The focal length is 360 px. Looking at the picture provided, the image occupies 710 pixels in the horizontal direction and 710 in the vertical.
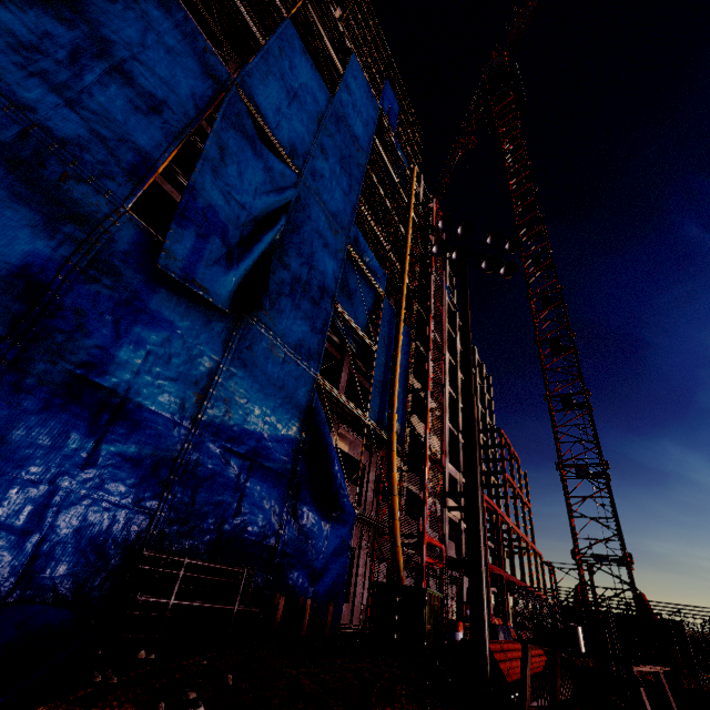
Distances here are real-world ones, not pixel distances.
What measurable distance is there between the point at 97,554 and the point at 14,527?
1478 millimetres

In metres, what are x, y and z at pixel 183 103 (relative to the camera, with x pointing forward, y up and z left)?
(10.74, 7.60, 5.19)

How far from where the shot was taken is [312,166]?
1662cm

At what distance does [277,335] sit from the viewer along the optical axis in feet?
40.5

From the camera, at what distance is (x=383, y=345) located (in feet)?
64.1

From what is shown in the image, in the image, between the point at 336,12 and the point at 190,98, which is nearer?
the point at 190,98

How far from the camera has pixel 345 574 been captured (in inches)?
510

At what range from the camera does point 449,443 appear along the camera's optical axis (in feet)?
121

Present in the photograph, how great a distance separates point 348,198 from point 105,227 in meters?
13.7

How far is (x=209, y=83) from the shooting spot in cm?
1184

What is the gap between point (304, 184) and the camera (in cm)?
1574

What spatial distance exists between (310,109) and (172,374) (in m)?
15.6

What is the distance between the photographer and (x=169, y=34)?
10.8m

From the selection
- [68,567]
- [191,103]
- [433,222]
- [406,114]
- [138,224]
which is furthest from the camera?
[406,114]

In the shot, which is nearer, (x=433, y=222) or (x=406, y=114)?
(x=433, y=222)

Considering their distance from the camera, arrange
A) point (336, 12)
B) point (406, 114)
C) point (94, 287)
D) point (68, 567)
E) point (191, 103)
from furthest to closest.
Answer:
point (406, 114)
point (336, 12)
point (191, 103)
point (94, 287)
point (68, 567)

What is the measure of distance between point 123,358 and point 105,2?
937cm

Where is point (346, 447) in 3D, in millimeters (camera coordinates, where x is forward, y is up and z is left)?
(18000, -4697, 422)

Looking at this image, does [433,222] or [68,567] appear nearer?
[68,567]

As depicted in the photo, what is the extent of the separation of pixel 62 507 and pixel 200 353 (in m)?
4.35

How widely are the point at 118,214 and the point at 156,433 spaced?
17.2 ft

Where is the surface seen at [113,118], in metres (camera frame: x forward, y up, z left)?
(8.76, 5.84, 5.95)

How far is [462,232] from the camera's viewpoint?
37.4 feet
